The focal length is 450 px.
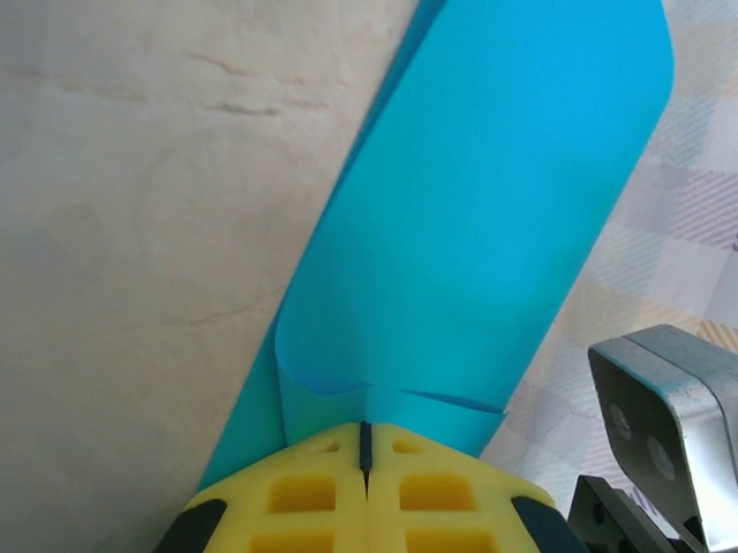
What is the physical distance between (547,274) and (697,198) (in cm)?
21.6

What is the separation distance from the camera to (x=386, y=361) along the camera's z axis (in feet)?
0.29

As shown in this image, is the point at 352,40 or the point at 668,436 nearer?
the point at 352,40

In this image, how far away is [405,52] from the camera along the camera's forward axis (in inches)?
2.77

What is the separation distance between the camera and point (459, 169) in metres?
0.09

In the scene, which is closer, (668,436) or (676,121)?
(668,436)

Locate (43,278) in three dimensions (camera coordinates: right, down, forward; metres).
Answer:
(-0.033, 0.000, 0.046)

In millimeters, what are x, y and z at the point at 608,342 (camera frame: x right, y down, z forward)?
(68, 18, 124)

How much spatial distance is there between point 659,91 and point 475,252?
8.6 centimetres

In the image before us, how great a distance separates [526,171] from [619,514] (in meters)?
0.12

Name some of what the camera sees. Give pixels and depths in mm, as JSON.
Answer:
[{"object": "paper", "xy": [484, 230], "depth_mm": 96}]

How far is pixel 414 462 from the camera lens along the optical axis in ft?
0.24

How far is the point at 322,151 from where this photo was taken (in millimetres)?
66

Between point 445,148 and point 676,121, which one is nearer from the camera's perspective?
point 445,148

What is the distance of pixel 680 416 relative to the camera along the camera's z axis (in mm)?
93

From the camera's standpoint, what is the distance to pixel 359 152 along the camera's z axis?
0.07 meters

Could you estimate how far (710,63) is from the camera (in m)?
0.20

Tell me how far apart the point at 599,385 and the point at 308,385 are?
0.306ft
